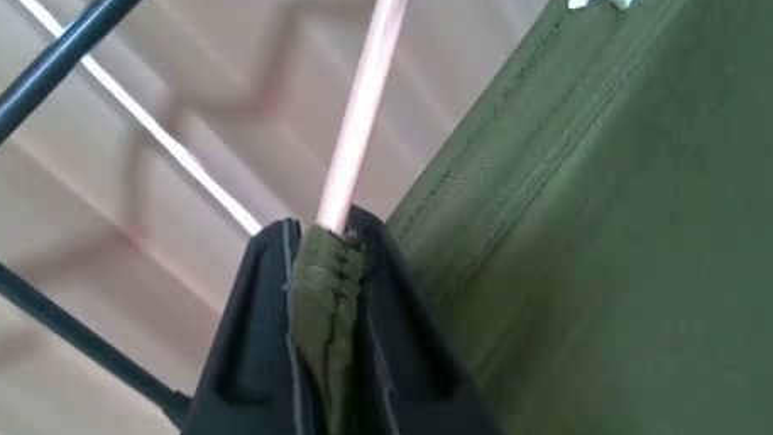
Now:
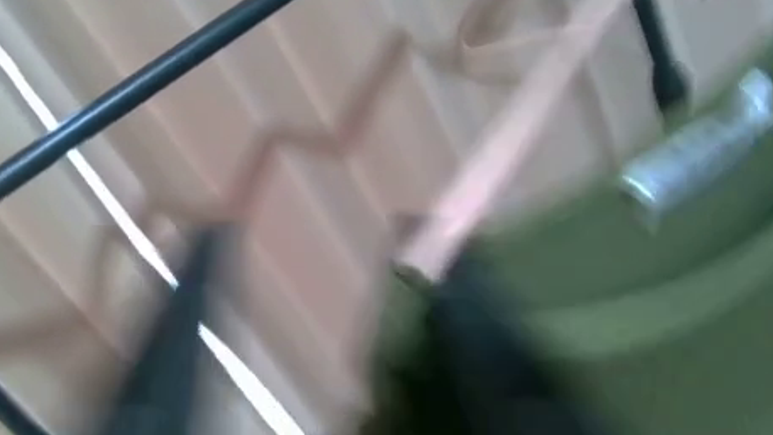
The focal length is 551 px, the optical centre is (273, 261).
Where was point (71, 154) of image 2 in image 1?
[87, 62]
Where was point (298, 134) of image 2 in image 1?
[324, 5]
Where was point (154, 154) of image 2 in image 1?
[173, 50]
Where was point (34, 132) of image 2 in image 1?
[42, 40]
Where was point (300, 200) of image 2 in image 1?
[333, 80]
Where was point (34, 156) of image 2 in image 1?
[48, 66]
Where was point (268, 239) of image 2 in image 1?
[303, 128]
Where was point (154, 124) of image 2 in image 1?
[168, 15]
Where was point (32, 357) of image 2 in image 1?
[84, 281]
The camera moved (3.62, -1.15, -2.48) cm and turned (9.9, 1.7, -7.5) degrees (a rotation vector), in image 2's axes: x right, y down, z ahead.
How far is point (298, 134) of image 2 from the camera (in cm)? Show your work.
Same point in image 1: (324, 5)
Lens distortion: small
Corrected for the turn = (324, 5) rotated by (-9.9, -1.7, 7.5) degrees = (330, 121)
Parallax in x = 330 − 298 = 32 px
Pixels from centre = 330 − 273 = 57 px
Depth = (focal length × move right − pixels from centre × move ahead) ÷ parallax = (551 × 3.62 − 57 × (-2.48)) ÷ 32 = (1994.62 − (-141.36)) ÷ 32 = 2135.98 ÷ 32 = 66.7 cm
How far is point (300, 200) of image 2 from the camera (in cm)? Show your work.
Same point in image 1: (333, 80)
Lens distortion: small
Corrected for the turn = (333, 80) rotated by (-9.9, -1.7, 7.5) degrees = (331, 189)
Parallax in x = 331 − 300 = 31 px
Pixels from centre = 331 − 273 = 58 px
Depth = (focal length × move right − pixels from centre × move ahead) ÷ parallax = (551 × 3.62 − 58 × (-2.48)) ÷ 31 = (1994.62 − (-143.84)) ÷ 31 = 2138.46 ÷ 31 = 69.0 cm
